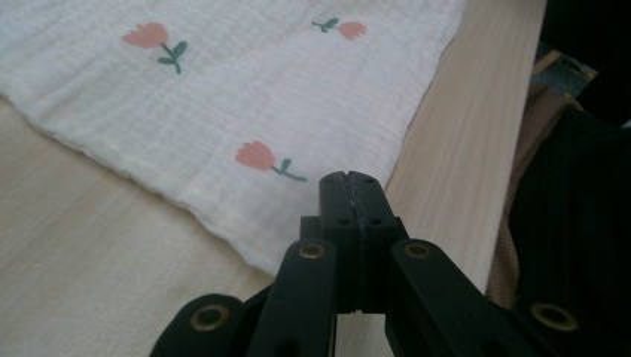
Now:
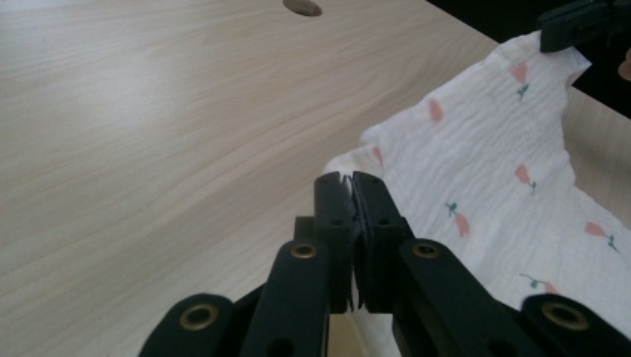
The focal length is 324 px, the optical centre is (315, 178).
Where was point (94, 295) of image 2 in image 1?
out of view
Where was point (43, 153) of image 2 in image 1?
out of view
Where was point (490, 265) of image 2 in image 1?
out of view
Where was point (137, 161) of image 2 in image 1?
out of view
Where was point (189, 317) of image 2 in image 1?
on the gripper
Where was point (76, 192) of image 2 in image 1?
out of view
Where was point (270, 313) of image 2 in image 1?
on the gripper
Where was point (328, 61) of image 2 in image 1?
out of view
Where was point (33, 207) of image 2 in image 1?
out of view
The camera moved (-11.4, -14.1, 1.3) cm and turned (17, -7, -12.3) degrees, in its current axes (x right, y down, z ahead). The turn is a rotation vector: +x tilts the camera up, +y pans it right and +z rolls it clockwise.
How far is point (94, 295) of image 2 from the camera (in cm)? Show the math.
Same point in image 1: out of view, so can't triangulate
Estimated depth ~ 14.6 cm
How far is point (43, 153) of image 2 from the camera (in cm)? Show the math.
Same point in image 1: out of view, so can't triangulate
Estimated depth ~ 18.3 cm
